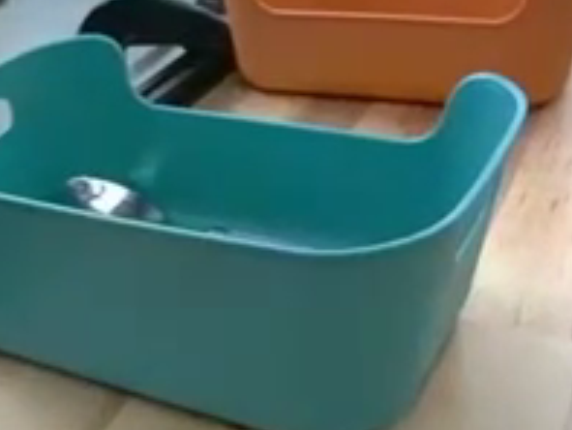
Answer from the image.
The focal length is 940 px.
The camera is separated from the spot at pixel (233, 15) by five hundred fifty-six millimetres.
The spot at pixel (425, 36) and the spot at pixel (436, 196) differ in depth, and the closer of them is the spot at pixel (436, 196).
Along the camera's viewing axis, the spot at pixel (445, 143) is three hundred fifty-nine millimetres out.
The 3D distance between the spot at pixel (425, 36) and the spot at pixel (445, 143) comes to one hundred sixty-nine millimetres.
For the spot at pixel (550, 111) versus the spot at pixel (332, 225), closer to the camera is the spot at pixel (332, 225).
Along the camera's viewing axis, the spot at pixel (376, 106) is five hundred forty-four millimetres out.
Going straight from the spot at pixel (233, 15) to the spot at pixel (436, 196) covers two hundred thirty-three millimetres.
